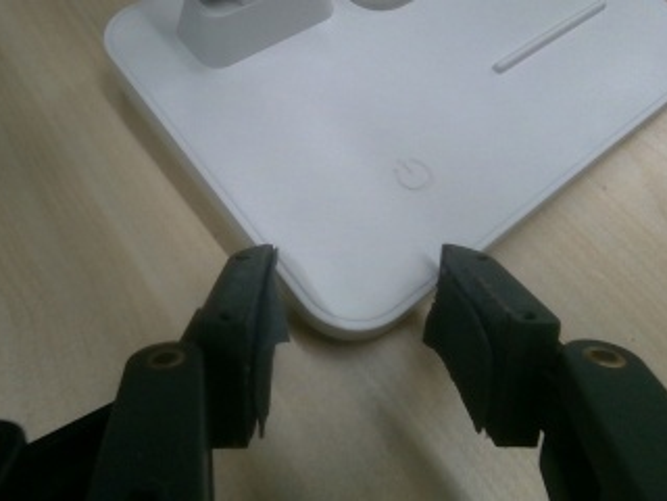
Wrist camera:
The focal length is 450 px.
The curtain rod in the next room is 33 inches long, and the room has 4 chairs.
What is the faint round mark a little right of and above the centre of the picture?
It's a power symbol.
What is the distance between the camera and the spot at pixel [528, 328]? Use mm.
67 mm.
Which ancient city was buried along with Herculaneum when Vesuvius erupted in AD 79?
Pompeii
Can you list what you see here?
I can see a flat white object with rounded corners and a power symbol, a pale wood-grain surface under it, and two dark gripper fingers.
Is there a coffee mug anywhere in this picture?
No, there isn't.
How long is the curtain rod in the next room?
The curtain rod is 33 inches long.
